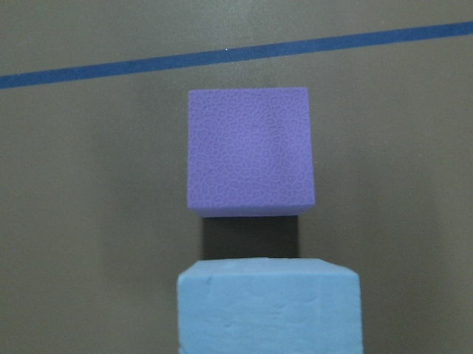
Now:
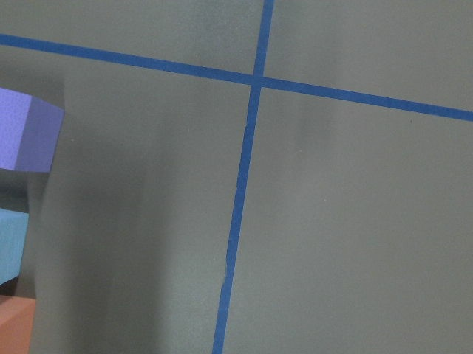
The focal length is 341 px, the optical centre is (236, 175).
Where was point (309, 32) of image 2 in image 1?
out of view
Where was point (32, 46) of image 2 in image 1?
[225, 57]
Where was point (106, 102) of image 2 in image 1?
[341, 101]
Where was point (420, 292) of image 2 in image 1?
out of view
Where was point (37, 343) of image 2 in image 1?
out of view
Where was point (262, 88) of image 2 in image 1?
out of view
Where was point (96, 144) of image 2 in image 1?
[346, 160]
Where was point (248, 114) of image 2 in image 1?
out of view
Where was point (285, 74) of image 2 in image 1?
out of view
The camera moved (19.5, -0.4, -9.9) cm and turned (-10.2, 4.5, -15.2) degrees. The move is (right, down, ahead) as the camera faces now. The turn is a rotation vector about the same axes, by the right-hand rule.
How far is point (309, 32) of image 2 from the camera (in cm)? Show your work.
Match in image 1: out of view, so can't triangulate
Depth by eye ≈ 34.3 cm
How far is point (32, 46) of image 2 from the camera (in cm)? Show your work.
Match in image 1: (225, 57)
Lens distortion: small
Without the rotation = (225, 57) rotated by (10.2, -4.5, 15.2) degrees = (239, -18)
Shift in x = 239 - 32 = 207 px
Pixels from centre = 239 - 236 = 3 px
Depth = (focal length · move right - pixels from centre · move ahead) / shift = (341 · 19.5 - 3 · (-9.9)) / 207 = (6649.5 - (-29.7)) / 207 = 6679.2 / 207 = 32.3 cm
